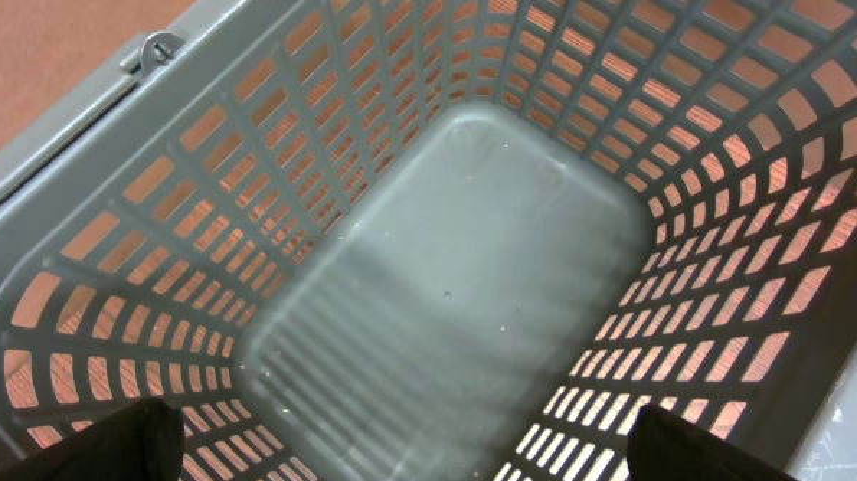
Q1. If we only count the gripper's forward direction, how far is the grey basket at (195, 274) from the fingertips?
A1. 18 cm

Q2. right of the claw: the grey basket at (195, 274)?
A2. nope

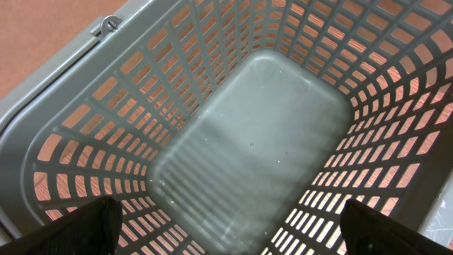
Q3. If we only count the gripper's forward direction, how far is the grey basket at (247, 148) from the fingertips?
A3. 29 cm

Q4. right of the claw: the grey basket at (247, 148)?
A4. yep

